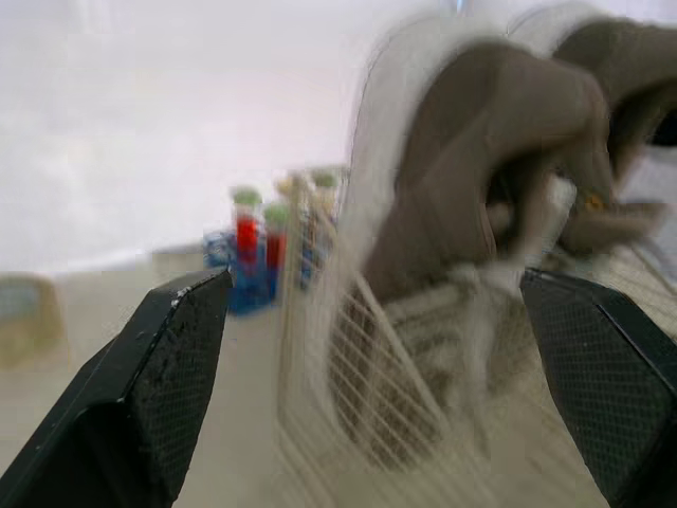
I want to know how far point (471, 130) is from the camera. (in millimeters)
Estimated at 174 mm.
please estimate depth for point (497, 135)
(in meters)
Depth: 0.17 m.
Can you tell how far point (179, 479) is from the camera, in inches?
I'd say 3 in.
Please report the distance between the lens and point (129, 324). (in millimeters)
It's 69 mm away.
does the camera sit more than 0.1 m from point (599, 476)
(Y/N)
N.
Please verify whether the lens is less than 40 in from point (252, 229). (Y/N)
Y.
